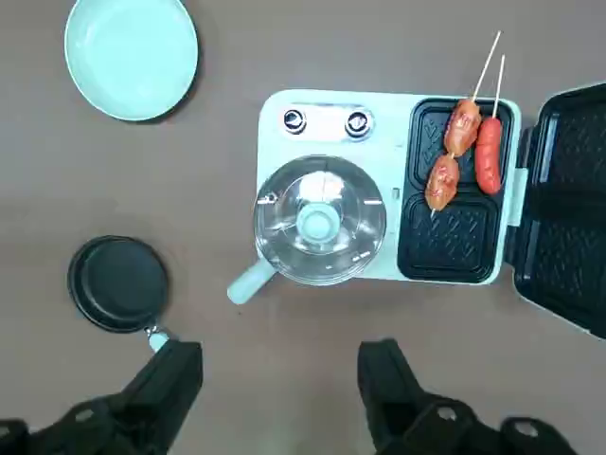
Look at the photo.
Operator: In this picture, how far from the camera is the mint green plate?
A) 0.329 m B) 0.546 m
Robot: B)
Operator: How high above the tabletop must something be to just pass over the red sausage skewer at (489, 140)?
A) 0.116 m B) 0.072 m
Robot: B)
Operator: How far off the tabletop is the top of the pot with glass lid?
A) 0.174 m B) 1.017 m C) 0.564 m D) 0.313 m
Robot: A)
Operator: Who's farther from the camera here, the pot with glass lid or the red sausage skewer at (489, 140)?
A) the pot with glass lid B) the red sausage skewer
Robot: B)
